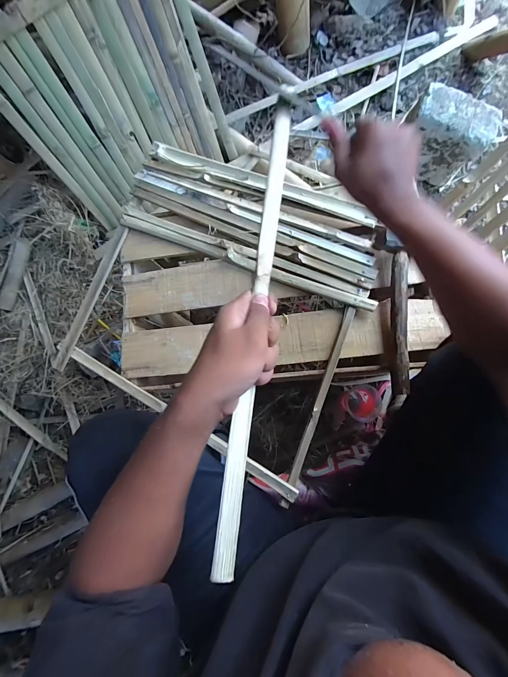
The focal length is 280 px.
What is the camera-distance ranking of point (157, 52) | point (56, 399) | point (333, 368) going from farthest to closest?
point (56, 399) → point (157, 52) → point (333, 368)

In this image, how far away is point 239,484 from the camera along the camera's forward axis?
263 mm

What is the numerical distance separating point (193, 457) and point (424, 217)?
37.4cm

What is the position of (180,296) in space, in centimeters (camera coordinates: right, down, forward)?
(-14.7, -8.4, 56.3)

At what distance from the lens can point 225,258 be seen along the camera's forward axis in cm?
54.7

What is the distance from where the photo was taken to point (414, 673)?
8.7 centimetres

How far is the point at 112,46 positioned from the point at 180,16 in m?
0.166

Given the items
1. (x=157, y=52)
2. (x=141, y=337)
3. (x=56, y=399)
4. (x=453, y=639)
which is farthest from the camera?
(x=56, y=399)

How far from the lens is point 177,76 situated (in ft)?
2.310

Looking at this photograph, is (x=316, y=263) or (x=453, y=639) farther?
(x=316, y=263)

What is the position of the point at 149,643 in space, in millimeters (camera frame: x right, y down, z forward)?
(-93, 272, 252)

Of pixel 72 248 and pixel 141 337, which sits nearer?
pixel 141 337

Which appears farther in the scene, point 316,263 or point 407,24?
point 407,24

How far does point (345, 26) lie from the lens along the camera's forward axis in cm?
90.2

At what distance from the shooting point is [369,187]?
35.1 centimetres

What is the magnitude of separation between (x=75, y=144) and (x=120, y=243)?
391mm

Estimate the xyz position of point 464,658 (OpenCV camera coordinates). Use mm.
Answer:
(119, 180, 160)

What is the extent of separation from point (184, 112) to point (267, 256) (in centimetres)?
70.5

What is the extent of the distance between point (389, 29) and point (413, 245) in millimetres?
1055

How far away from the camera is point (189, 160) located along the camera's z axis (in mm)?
593

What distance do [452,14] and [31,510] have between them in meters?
2.001

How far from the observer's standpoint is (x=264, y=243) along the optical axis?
0.313 m

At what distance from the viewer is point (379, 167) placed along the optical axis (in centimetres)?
33.7
